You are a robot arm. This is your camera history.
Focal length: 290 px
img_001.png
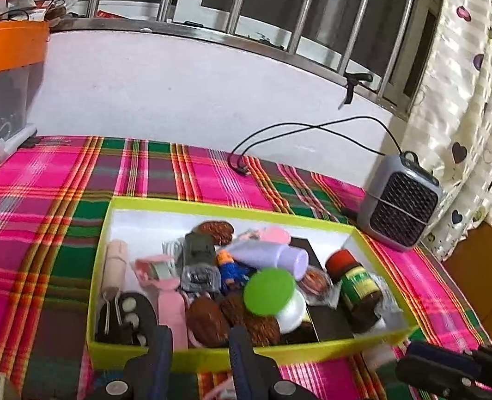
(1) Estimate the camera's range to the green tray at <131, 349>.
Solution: About 123 mm
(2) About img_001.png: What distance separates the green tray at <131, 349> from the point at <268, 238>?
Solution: About 150 mm
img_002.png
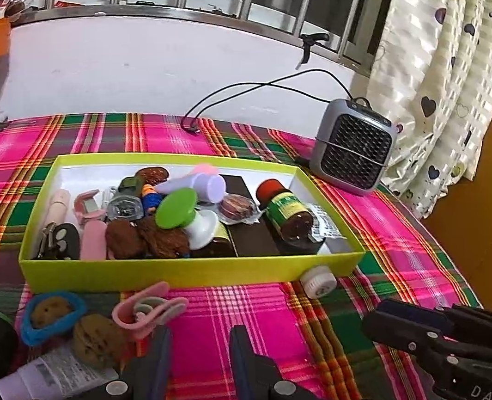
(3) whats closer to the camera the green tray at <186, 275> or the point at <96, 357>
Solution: The point at <96, 357>
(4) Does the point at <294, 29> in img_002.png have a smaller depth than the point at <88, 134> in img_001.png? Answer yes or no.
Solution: No
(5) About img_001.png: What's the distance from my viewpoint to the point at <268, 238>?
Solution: About 244 mm
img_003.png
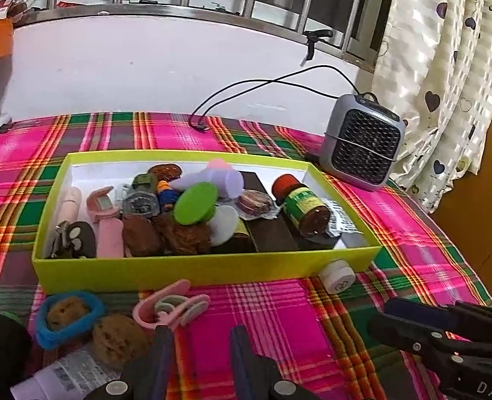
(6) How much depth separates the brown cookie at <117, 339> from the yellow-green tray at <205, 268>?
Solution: About 62 mm
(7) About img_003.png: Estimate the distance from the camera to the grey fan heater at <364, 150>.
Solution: About 397 mm
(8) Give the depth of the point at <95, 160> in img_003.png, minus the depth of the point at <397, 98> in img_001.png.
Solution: -506 mm
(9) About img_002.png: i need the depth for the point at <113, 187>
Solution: About 252 mm
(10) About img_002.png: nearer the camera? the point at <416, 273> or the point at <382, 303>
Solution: The point at <382, 303>
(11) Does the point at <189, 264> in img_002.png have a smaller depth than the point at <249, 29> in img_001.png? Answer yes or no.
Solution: Yes
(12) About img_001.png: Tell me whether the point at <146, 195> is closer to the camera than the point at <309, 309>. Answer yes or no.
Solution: No
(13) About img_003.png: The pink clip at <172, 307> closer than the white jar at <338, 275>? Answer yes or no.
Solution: Yes
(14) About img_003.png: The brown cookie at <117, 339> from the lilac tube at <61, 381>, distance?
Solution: About 37 mm
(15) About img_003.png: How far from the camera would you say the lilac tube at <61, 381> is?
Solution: About 92 mm
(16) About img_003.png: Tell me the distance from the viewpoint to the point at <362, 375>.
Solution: About 161 mm
